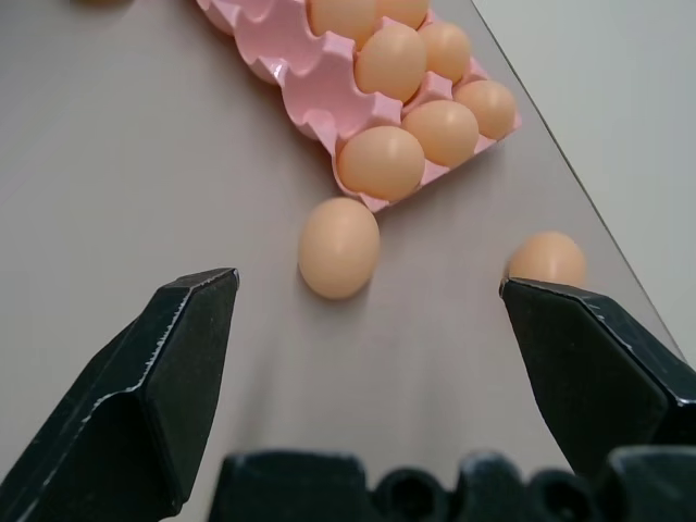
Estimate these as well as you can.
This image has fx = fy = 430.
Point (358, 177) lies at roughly 219 millimetres from the camera.
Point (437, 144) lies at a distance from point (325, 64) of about 74 millimetres.
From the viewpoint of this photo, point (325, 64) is 229 millimetres away.
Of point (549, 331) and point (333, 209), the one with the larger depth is point (333, 209).
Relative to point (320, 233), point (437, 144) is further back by 38 millimetres.
